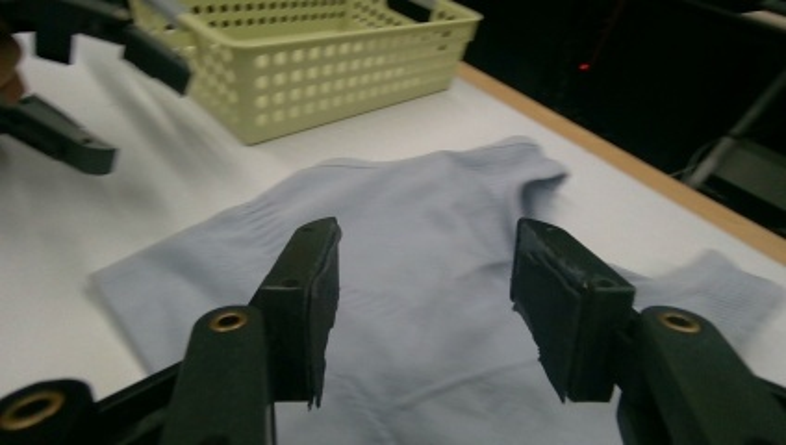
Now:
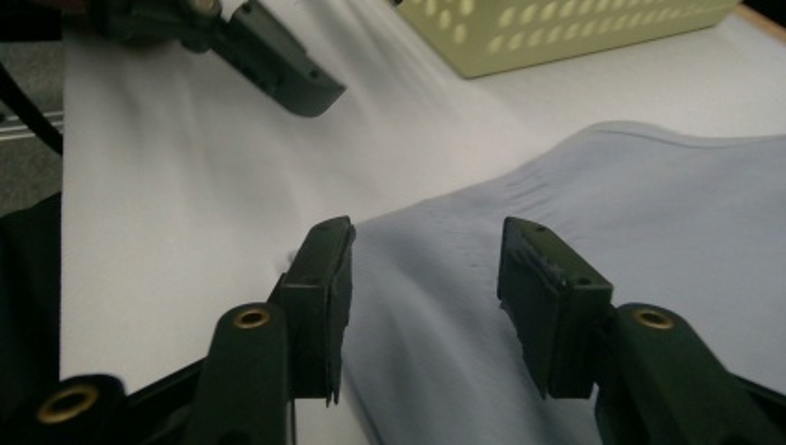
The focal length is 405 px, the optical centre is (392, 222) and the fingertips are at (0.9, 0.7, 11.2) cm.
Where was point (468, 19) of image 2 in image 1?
[237, 105]
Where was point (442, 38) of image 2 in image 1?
[227, 119]
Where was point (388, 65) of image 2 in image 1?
[186, 143]
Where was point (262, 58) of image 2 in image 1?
[42, 133]
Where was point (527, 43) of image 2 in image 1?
[289, 115]
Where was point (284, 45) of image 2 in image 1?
[58, 123]
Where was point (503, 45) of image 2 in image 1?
[269, 119]
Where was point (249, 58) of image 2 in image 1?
[33, 134]
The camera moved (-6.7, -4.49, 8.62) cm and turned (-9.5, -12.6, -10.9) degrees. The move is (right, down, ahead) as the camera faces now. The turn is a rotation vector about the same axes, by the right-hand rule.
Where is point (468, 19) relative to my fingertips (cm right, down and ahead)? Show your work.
In image 1: (237, 105)
Lens distortion: small
Corrected for the turn = (237, 105) rotated by (9.5, 12.6, 10.9) degrees = (356, 17)
Disparity in x = 356 - 468 = -112 px
Pixels from centre = 356 - 392 = -36 px
Depth = (focal length × move right - pixels from centre × move ahead) / disparity = (405 × (-6.7) - (-36) × 8.62) / (-112) = (-2713.5 - (-310.32)) / (-112) = -2403.18 / (-112) = 21.5 cm
Right of the camera = (x - centre x) × depth / focal length = (468 - 392) × 21.5 / 405 = 4.0 cm
Down from the camera = (y - centre y) × depth / focal length = (19 - 222) × 21.5 / 405 = -10.8 cm
From the fingertips = (right, down, depth) - fingertips = (4.0, -10.8, 21.5) - (0.9, 0.7, 11.2) = (3.1, -11.5, 10.3) cm
Between the fingers? no
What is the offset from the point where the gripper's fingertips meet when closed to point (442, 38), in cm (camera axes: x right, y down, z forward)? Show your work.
In image 1: (227, 119)
Lens distortion: small
Corrected for the turn = (227, 119) rotated by (9.5, 12.6, 10.9) degrees = (345, 30)
Disparity in x = 345 - 442 = -97 px
Pixels from centre = 345 - 392 = -47 px
Depth = (focal length × move right - pixels from centre × move ahead) / disparity = (405 × (-6.7) - (-47) × 8.62) / (-97) = (-2713.5 - (-405.14)) / (-97) = -2308.36 / (-97) = 23.8 cm
Right of the camera = (x - centre x) × depth / focal length = (442 - 392) × 23.8 / 405 = 2.9 cm
Down from the camera = (y - centre y) × depth / focal length = (38 - 222) × 23.8 / 405 = -10.8 cm
From the fingertips = (right, down, depth) - fingertips = (2.9, -10.8, 23.8) - (0.9, 0.7, 11.2) = (2.0, -11.5, 12.6) cm
Between the fingers? no
